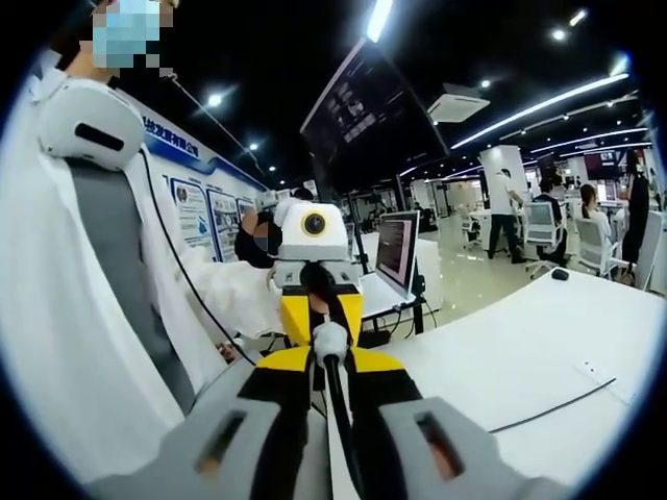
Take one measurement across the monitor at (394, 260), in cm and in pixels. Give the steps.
Physical size ≈ 24.0 cm
Opposite edges: (392, 286), (400, 213)
Size in pixels = √((400 − 392)² + (286 − 213)²) = 73 px
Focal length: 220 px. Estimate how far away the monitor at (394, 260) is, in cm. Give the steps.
Distance from the camera = focal length × physical size / size in pixels = 220 × 24.0 / 73 = 72.3 cm
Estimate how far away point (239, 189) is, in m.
3.34
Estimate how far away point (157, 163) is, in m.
1.40
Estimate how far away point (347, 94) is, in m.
0.51
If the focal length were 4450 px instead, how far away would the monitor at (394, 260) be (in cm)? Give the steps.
Distance from the camera = focal length × physical size / size in pixels = 4450 × 24.0 / 73 = 1463.0 cm
